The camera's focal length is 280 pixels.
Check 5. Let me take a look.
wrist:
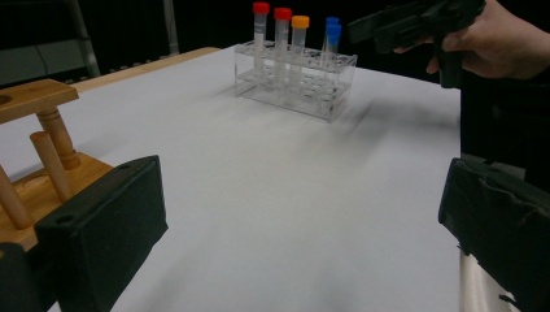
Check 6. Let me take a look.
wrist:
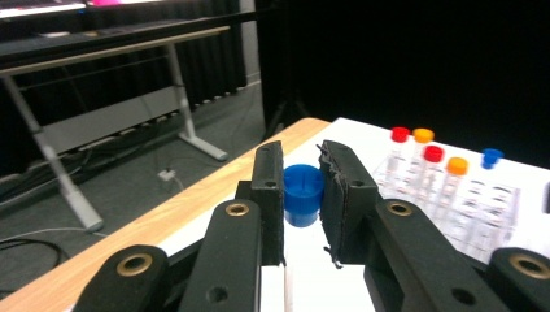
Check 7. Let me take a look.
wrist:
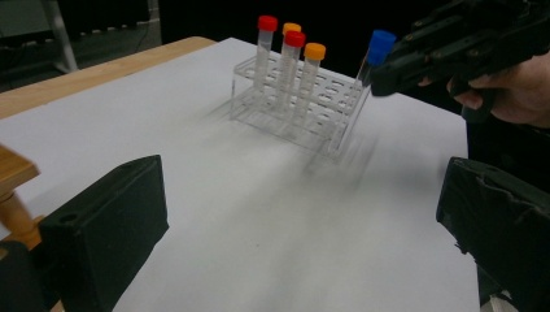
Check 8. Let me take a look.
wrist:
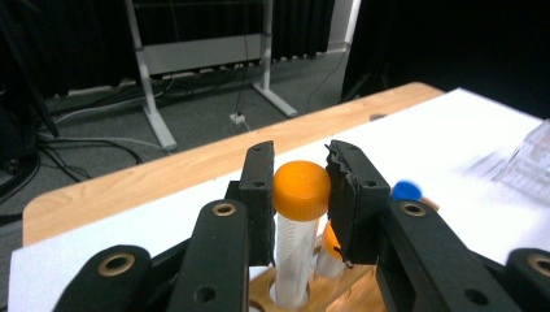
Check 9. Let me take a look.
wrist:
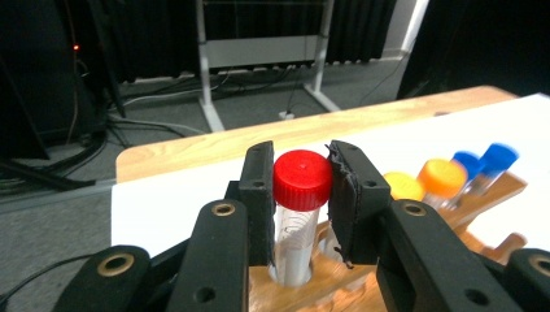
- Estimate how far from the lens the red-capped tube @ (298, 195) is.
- ~9.1 cm
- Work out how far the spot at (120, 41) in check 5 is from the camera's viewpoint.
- ~212.4 cm
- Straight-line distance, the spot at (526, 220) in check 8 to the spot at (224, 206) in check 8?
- ~40.3 cm
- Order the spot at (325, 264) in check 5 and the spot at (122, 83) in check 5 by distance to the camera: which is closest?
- the spot at (325, 264) in check 5
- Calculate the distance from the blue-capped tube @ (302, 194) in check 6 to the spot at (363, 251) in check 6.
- ~2.4 cm
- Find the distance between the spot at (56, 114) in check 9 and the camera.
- ~110.7 cm
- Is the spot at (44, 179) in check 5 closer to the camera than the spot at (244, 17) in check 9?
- yes
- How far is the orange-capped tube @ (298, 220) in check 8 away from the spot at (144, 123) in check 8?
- ~166.0 cm
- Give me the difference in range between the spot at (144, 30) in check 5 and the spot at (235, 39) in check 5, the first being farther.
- ~90.8 cm
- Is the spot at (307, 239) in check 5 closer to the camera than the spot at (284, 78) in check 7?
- yes
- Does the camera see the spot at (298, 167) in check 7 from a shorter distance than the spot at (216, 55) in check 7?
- yes
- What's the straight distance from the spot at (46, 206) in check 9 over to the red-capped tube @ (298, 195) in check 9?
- ~132.6 cm
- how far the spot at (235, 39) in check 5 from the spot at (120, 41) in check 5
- ~129.0 cm
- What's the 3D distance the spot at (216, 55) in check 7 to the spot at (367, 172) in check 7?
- ~37.2 cm
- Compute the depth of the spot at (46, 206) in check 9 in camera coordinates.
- ~106.6 cm
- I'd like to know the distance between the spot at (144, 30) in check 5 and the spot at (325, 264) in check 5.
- ~257.2 cm
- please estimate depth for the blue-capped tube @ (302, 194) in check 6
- ~9.0 cm
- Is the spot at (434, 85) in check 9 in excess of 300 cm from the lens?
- no
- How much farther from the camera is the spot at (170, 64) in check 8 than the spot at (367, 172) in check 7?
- 120.7 cm
